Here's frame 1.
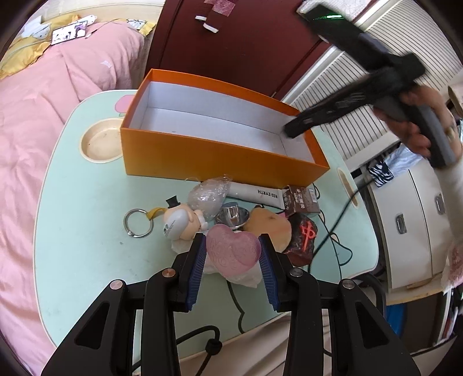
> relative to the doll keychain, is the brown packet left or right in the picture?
right
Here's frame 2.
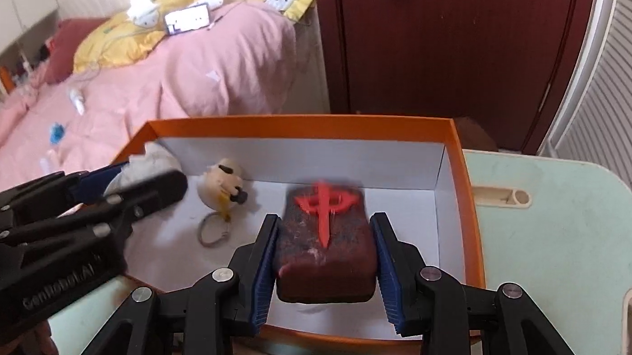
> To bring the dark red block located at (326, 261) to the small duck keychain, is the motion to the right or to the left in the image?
left
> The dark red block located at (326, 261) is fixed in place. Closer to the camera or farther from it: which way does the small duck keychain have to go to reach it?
closer
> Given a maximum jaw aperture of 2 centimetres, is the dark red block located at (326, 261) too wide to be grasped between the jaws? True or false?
true
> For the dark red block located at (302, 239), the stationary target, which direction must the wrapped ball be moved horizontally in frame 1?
right
